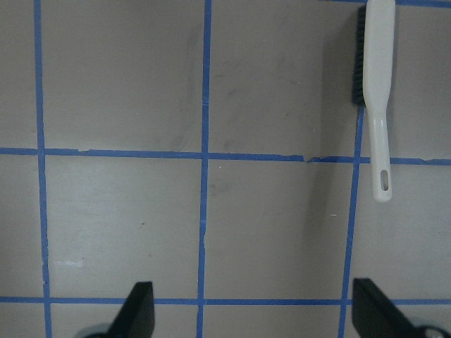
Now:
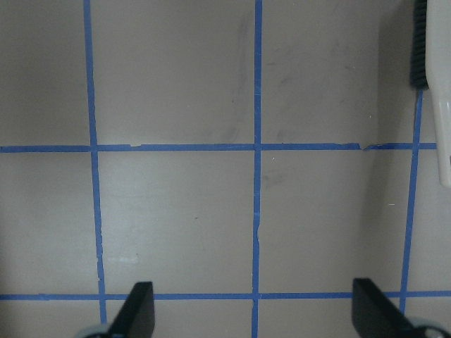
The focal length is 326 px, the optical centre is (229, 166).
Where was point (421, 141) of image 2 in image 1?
[361, 155]
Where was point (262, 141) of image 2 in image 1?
[209, 151]
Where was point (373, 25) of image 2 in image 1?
[318, 43]
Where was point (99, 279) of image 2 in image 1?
[44, 282]
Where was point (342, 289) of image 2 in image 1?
[285, 295]
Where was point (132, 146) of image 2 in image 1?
[79, 150]
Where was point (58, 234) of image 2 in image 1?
[2, 236]
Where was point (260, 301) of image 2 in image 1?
[205, 306]
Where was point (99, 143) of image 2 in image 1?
[46, 146]
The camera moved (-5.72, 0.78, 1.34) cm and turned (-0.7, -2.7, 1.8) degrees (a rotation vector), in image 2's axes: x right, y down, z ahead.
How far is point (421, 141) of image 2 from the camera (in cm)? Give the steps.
Same point in image 1: (361, 155)
Lens distortion: small
With the camera's turn undone = (361, 155) rotated by (0.7, 2.7, -1.8) degrees = (379, 146)
Disparity in x = 379 - 421 = -42 px
Pixels from centre = 379 - 229 = 150 px
Depth = (focal length × move right - pixels from centre × move ahead) / disparity = (326 × (-5.72) - 150 × 1.34) / (-42) = (-1864.72 - 201) / (-42) = -2065.72 / (-42) = 49.2 cm
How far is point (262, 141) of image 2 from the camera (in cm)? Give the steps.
Same point in image 1: (209, 151)
Lens distortion: small
With the camera's turn undone = (209, 151) rotated by (0.7, 2.7, -1.8) degrees = (224, 147)
Disparity in x = 224 - 262 = -38 px
Pixels from centre = 224 - 229 = -5 px
Depth = (focal length × move right - pixels from centre × move ahead) / disparity = (326 × (-5.72) - (-5) × 1.34) / (-38) = (-1864.72 - (-6.7)) / (-38) = -1858.02 / (-38) = 48.9 cm
